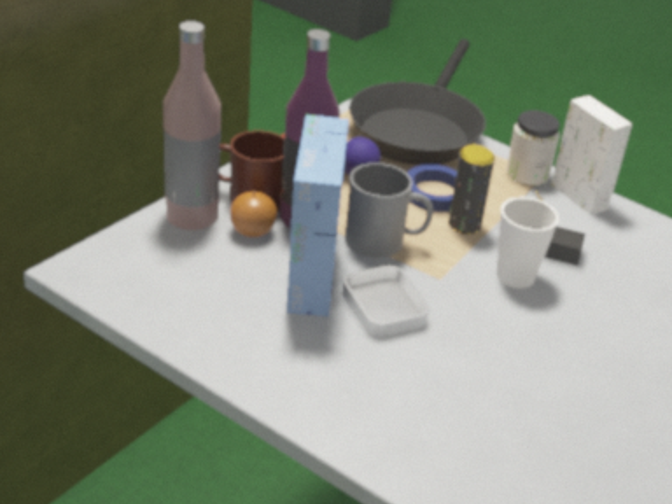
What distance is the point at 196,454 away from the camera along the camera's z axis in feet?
7.66

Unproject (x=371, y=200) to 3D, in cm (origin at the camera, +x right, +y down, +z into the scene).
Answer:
(5.1, -7.2, 140.1)

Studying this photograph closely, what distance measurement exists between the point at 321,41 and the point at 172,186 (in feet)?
0.99

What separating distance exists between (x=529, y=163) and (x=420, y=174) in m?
0.18

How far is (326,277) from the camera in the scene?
1308 mm

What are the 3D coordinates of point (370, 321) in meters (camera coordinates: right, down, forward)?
(0.045, 0.090, 1.312)

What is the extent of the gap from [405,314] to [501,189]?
378 millimetres

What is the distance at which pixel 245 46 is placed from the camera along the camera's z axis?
2.05 m

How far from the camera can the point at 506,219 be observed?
136.6 centimetres

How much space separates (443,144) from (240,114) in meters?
0.57

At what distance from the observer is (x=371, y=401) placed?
4.025 feet

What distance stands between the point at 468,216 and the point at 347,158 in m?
0.22

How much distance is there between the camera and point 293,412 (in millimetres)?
1205

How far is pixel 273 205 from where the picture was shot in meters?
1.46

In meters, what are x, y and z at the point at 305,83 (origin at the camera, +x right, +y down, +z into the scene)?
(-0.041, -0.231, 1.378)

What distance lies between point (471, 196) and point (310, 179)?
13.43 inches

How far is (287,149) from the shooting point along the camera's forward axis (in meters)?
1.43

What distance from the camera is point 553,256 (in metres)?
1.48
